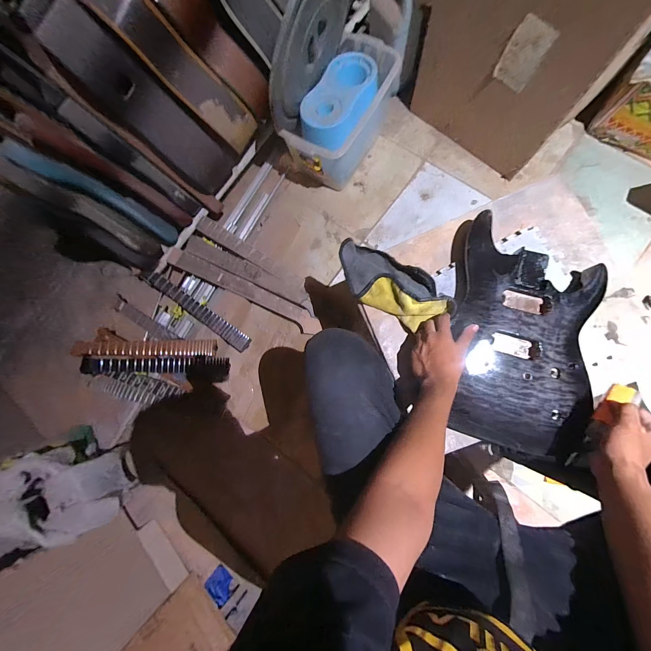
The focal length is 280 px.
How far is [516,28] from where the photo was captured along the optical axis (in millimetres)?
689

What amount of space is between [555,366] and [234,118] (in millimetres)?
1071

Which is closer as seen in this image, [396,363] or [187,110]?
[396,363]

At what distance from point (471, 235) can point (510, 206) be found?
13.1 cm

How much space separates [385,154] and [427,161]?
0.531 ft

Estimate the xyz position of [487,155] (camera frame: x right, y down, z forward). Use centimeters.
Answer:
(58.5, -61.3, 100.2)

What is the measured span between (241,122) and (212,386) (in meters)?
0.882

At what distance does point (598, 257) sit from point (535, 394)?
329mm

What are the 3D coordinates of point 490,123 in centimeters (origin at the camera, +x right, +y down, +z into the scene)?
(55.3, -67.7, 93.0)

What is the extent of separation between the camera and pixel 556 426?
0.491 metres

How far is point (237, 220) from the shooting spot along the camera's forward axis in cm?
106.7

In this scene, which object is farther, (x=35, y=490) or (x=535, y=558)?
(x=35, y=490)

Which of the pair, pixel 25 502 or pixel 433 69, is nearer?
pixel 25 502

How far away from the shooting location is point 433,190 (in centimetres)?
105.0

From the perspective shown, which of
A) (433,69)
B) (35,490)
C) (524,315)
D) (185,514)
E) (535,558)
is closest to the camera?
(535,558)

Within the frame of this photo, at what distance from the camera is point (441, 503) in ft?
1.321

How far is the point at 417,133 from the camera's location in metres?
1.075

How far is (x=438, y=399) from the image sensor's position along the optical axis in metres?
0.436

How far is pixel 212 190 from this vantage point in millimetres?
1007

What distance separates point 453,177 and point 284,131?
2.095 ft

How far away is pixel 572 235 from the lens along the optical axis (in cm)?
58.4

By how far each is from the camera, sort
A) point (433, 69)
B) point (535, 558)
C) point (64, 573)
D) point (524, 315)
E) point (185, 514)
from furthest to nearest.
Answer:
point (185, 514), point (433, 69), point (64, 573), point (524, 315), point (535, 558)

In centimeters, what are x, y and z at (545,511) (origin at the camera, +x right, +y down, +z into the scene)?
(69.6, 58.8, 87.7)
